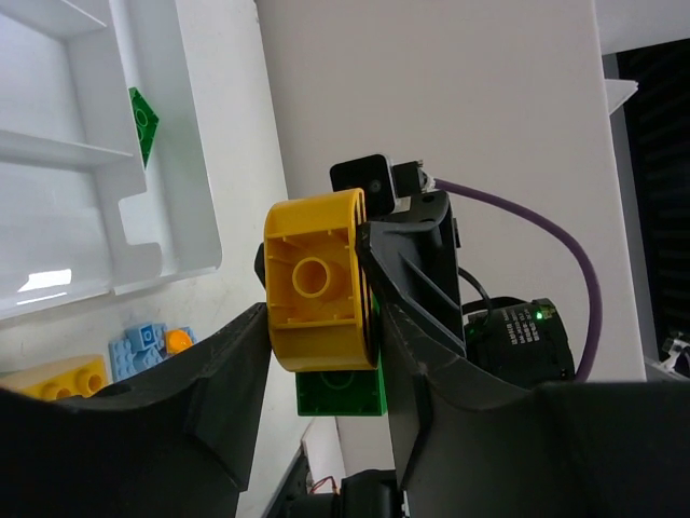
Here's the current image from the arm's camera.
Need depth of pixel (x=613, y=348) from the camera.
Around 70.1 cm.
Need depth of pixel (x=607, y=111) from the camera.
Around 67.9 cm.
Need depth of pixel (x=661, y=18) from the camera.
Around 105.3 cm.
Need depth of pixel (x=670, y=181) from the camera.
Around 309.7 cm.
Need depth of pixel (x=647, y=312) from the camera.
Around 359.7 cm.
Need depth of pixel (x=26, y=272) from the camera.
Around 21.5 cm.
